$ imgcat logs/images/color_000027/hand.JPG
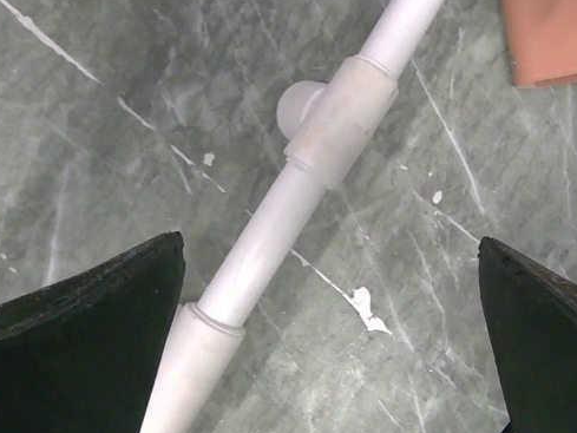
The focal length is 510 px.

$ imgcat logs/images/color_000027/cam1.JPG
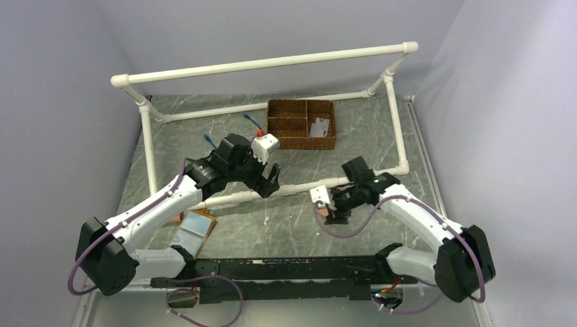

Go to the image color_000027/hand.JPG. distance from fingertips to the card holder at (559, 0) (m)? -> I'd put it at 0.245 meters.
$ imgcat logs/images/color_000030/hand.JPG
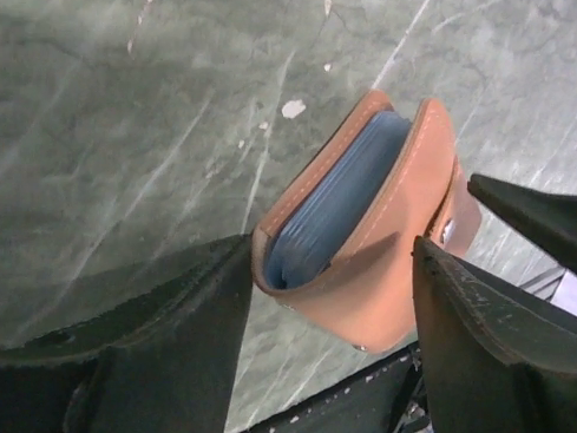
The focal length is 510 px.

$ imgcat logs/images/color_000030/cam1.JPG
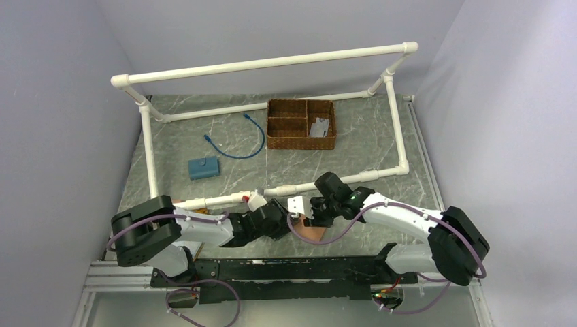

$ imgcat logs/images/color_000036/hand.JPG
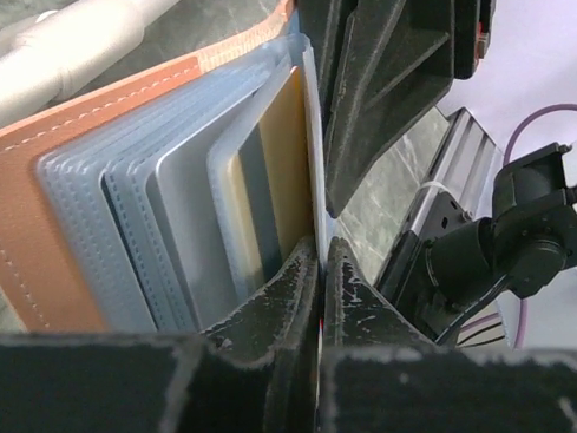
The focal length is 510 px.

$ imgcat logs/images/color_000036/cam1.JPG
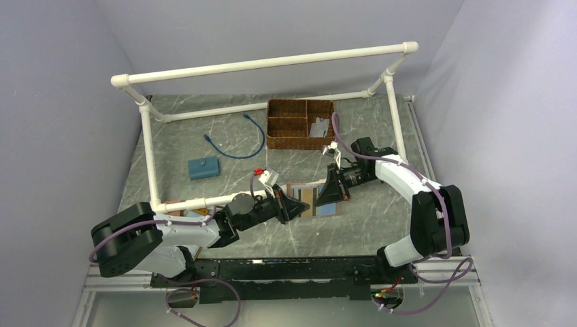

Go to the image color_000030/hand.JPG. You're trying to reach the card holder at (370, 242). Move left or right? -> Right, I think.
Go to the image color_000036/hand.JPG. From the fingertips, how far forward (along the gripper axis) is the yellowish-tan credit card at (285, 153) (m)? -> That'd be 0.018 meters.
